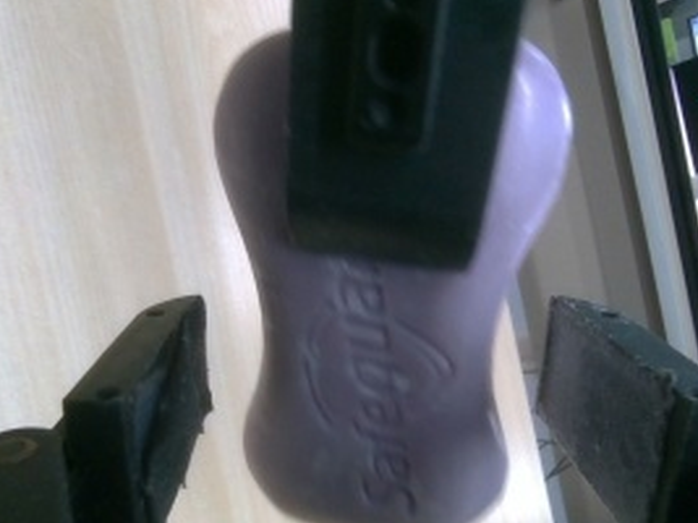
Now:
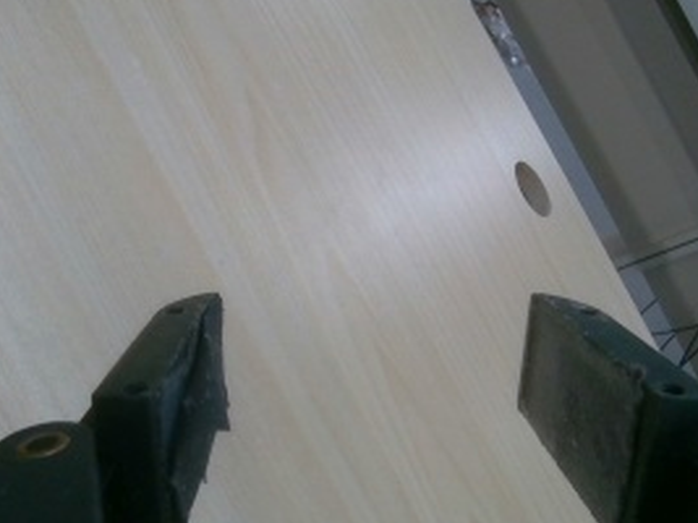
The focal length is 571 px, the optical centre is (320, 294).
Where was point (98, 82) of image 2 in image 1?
[138, 170]
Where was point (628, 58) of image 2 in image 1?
[578, 185]
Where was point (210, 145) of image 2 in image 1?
[223, 245]
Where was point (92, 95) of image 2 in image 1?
[131, 183]
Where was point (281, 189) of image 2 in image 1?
hidden
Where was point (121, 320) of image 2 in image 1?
hidden
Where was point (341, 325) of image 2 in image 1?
hidden
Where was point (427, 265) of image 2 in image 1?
hidden
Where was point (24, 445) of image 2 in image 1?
on the gripper
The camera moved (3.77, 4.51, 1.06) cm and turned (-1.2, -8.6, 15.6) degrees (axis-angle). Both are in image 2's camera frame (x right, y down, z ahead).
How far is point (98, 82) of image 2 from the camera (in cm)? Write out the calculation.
Same point in image 1: (138, 170)
Lens distortion: small
Corrected for the turn = (138, 170) rotated by (1.2, 8.6, -15.6) degrees = (200, 203)
Shift in y = 203 − 82 = 121 px
Pixels from centre = 203 − 294 = -91 px
Depth = (focal length × move down − pixels from centre × move ahead) ÷ shift = (571 × 4.51 − (-91) × 1.06) ÷ 121 = (2575.21 − (-96.46)) ÷ 121 = 2671.67 ÷ 121 = 22.1 cm
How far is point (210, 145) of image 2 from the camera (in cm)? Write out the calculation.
Same point in image 1: (223, 245)
Lens distortion: small
Corrected for the turn = (223, 245) rotated by (1.2, 8.6, -15.6) degrees = (297, 250)
Shift in y = 250 − 145 = 105 px
Pixels from centre = 250 − 294 = -44 px
Depth = (focal length × move down − pixels from centre × move ahead) ÷ shift = (571 × 4.51 − (-44) × 1.06) ÷ 105 = (2575.21 − (-46.64)) ÷ 105 = 2621.85 ÷ 105 = 25.0 cm
